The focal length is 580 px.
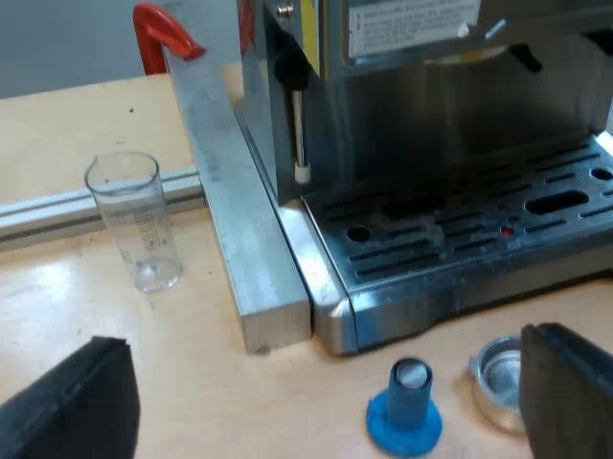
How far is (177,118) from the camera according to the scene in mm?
685

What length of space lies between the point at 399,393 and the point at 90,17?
2.974ft

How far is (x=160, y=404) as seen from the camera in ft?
1.381

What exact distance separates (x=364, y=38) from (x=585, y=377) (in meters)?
0.224

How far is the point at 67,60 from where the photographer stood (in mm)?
1029

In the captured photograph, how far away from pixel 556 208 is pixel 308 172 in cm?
20.7

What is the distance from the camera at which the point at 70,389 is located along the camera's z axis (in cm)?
9.2

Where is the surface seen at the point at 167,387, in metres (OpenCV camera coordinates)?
(-0.108, 0.106, 0.430)

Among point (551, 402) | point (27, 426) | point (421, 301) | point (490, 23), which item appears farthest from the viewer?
point (421, 301)

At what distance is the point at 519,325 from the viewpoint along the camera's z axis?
18.15 inches

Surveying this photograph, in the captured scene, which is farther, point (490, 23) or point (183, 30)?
point (183, 30)

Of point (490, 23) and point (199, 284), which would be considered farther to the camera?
point (199, 284)

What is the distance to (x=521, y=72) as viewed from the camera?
0.476 metres

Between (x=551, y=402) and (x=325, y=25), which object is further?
(x=325, y=25)

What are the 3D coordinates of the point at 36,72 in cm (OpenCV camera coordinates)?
(-48.8, -30.3, 103.1)

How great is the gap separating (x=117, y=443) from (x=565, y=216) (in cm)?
43.3

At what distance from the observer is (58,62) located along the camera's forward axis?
1028 millimetres

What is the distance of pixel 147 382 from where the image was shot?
1.424ft

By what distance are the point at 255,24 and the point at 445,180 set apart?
0.205 m

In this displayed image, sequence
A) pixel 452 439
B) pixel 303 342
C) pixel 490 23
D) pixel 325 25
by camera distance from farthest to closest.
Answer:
pixel 303 342 → pixel 452 439 → pixel 490 23 → pixel 325 25

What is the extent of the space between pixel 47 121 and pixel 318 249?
42.1 cm

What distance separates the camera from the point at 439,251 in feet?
1.449

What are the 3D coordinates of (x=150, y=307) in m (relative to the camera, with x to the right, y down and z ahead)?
(-0.136, 0.053, 0.484)
